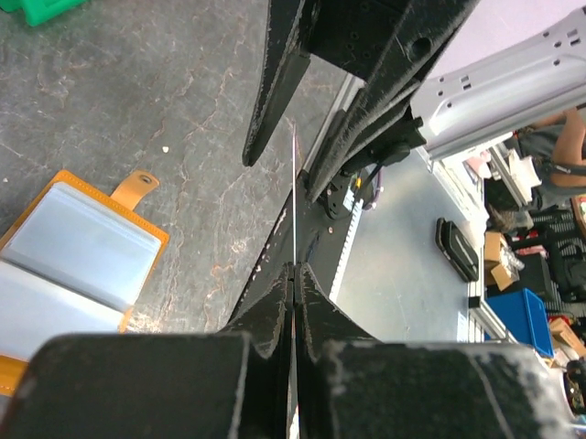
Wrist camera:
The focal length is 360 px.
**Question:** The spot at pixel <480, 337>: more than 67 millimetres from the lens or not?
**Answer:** No.

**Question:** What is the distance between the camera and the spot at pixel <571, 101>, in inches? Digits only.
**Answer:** 21.3

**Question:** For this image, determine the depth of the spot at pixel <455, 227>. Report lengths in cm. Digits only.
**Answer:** 78.4

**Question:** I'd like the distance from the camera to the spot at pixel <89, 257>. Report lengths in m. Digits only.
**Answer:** 0.274

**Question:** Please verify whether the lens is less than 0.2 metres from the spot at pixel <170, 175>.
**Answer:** No.

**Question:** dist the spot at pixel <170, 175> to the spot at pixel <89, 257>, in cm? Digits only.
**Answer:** 11.8

